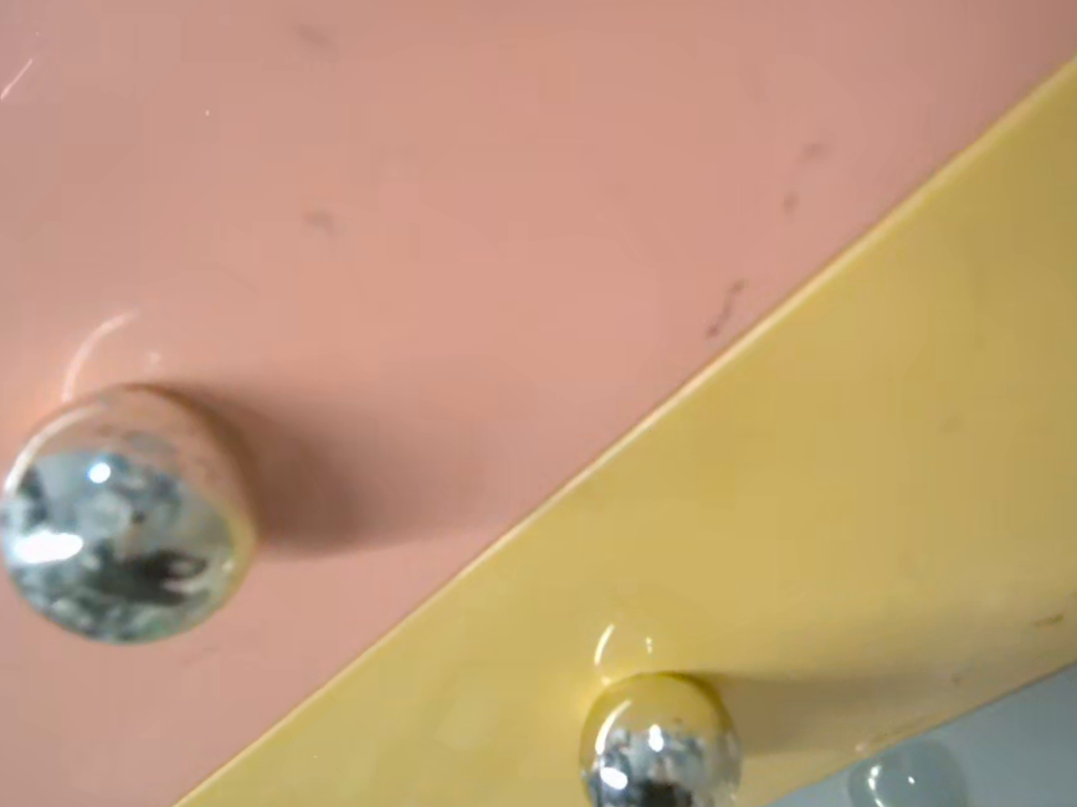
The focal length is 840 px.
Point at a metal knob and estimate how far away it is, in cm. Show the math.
Pixel: (662, 751)
Opposite edges: (584, 764), (740, 764)
Apparent span = 740 - 584 = 156 px
True span ~ 1.9 cm
Depth = focal length * true span / apparent span = 840 * 1.9 / 156 = 10.2 cm
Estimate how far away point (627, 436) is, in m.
0.076
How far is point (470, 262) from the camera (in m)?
0.065
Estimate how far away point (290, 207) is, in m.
0.062
